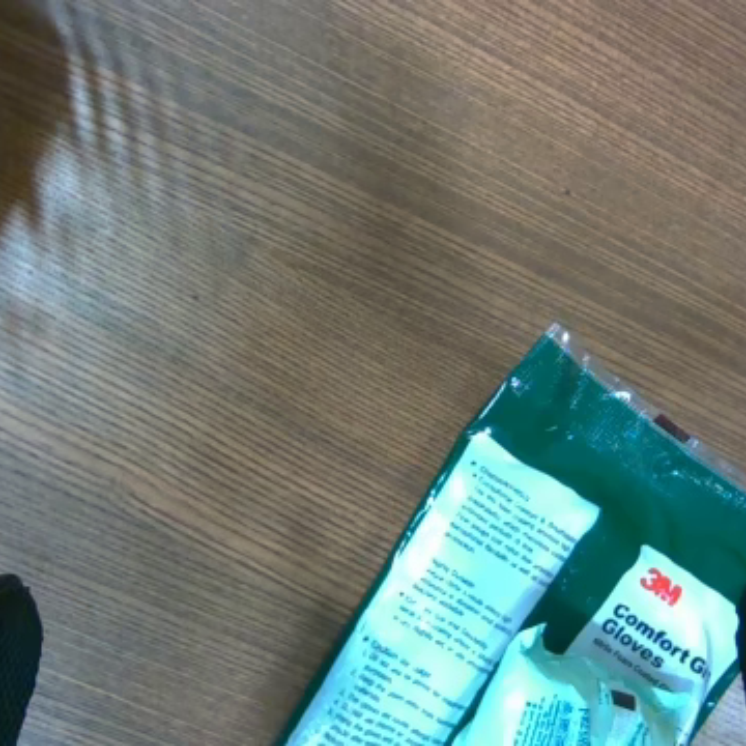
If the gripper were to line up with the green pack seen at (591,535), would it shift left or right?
Right.

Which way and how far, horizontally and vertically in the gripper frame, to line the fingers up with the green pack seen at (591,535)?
71 mm to the right, 81 mm down.

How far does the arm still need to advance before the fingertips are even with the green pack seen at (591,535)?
116 mm.

